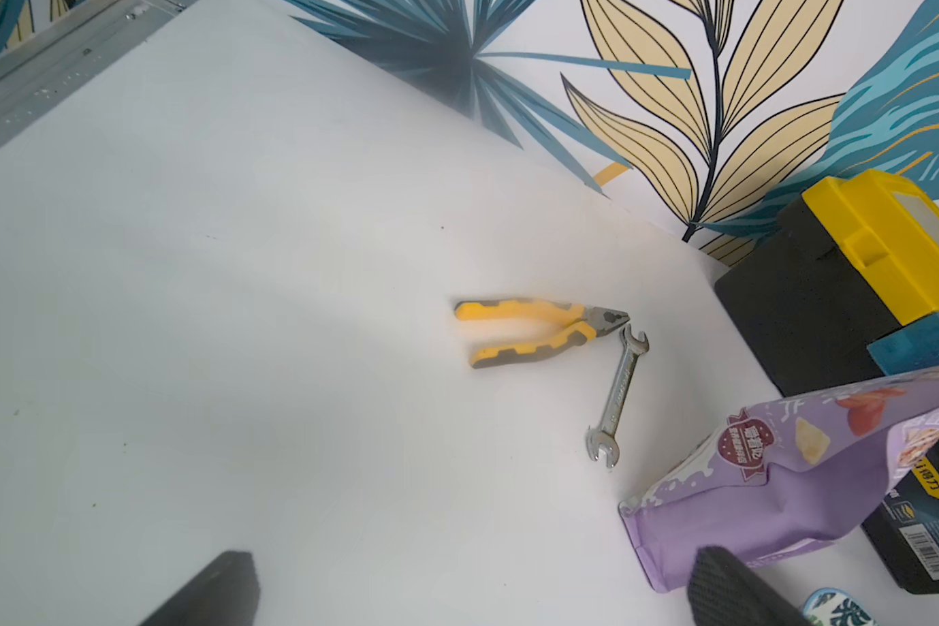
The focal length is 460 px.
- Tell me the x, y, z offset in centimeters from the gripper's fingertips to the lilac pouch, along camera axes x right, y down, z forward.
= (16.9, 3.9, 15.4)
